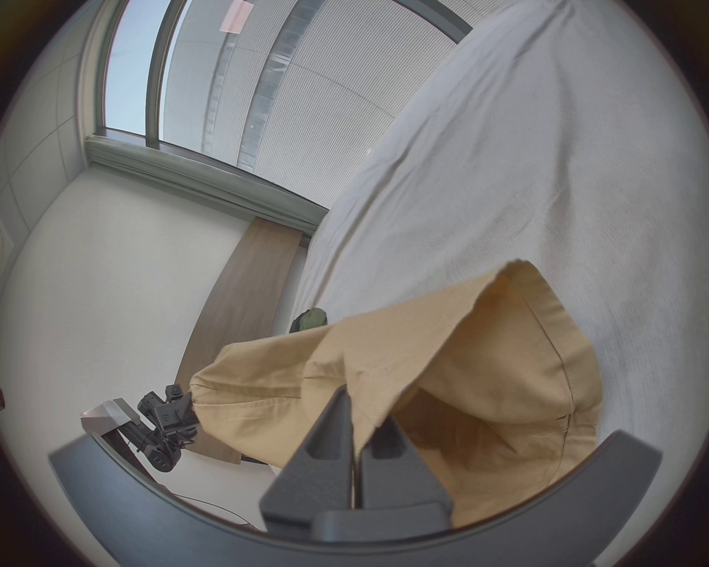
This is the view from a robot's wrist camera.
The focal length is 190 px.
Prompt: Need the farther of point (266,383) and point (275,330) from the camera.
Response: Point (275,330).

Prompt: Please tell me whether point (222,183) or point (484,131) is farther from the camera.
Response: Point (222,183).

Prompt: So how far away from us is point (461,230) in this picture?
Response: 8.3in.

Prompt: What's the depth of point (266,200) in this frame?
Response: 46.7in.

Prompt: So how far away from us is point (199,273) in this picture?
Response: 39.0in.

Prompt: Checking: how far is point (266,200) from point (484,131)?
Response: 51.5in.

